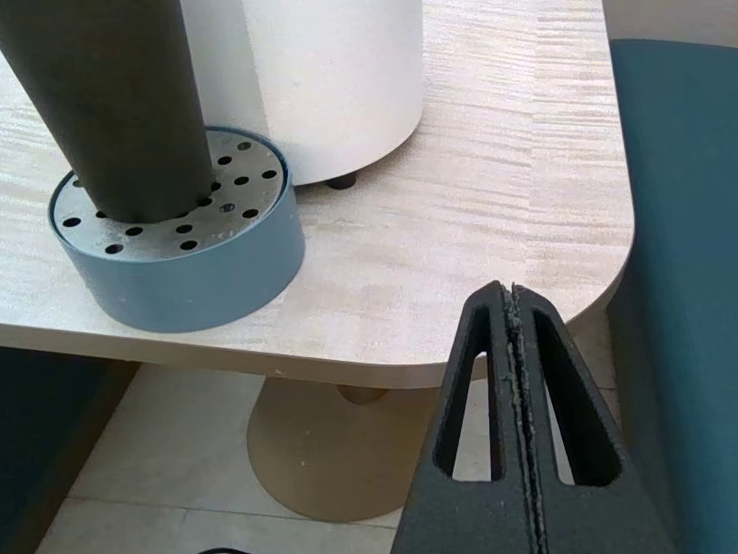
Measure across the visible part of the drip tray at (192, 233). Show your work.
Real size ~ 11.2 cm
Edge pixels: (78, 272), (296, 199)
Size in the image = sqrt((296 - 78)**2 + (272 - 199)**2) = 230 px
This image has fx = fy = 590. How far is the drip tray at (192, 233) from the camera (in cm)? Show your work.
Distance from the camera = focal length * real size / size in the image = 590 * 11.2 / 230 = 28.7 cm
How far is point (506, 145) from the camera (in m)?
0.43
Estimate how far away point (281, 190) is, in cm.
30.8
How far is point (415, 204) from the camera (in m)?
0.38
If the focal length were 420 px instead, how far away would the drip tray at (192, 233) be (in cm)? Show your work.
Distance from the camera = focal length * real size / size in the image = 420 * 11.2 / 230 = 20.5 cm
